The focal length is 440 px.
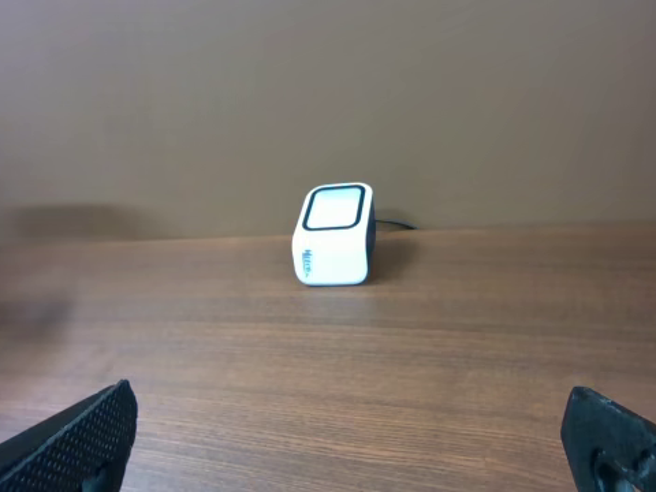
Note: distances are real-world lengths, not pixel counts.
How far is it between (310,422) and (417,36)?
45.0cm

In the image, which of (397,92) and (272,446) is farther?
(397,92)

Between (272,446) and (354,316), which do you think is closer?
(272,446)

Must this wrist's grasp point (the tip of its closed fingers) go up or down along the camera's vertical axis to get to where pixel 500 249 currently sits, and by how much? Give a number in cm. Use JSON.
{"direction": "up", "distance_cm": 3.0}

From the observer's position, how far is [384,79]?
0.563 metres

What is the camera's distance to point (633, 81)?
483 mm

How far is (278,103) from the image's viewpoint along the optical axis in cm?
61.8

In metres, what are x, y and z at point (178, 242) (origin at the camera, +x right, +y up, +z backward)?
(-0.251, 0.006, -0.760)

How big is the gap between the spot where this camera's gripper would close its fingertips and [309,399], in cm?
29.0

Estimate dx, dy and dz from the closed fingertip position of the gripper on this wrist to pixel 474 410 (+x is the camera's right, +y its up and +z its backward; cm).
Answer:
(10.5, -8.8, -22.9)

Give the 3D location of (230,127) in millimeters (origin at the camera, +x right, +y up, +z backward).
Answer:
(-142, 173, -657)

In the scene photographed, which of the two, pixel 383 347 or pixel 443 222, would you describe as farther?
pixel 443 222

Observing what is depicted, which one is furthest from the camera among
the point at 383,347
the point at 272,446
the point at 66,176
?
the point at 66,176

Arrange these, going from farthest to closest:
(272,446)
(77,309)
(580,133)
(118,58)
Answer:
(118,58) → (77,309) → (580,133) → (272,446)

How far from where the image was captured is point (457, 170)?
58.8cm

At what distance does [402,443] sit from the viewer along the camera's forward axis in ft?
1.022

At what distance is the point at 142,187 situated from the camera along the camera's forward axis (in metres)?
0.751

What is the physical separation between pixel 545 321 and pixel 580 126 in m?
0.266

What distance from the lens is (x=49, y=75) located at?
2.313ft

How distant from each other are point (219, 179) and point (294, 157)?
0.135 m

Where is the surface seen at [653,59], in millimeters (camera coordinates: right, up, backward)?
(362, 207, -468)

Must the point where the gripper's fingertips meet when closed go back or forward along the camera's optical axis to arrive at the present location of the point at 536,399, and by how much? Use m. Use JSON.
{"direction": "forward", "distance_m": 0.228}

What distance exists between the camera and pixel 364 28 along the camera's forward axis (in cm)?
54.2

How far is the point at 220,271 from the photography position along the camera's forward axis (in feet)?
2.063

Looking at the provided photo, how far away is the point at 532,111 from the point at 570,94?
4.5 cm

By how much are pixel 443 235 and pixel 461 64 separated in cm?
22.0

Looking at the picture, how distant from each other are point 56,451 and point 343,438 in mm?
280
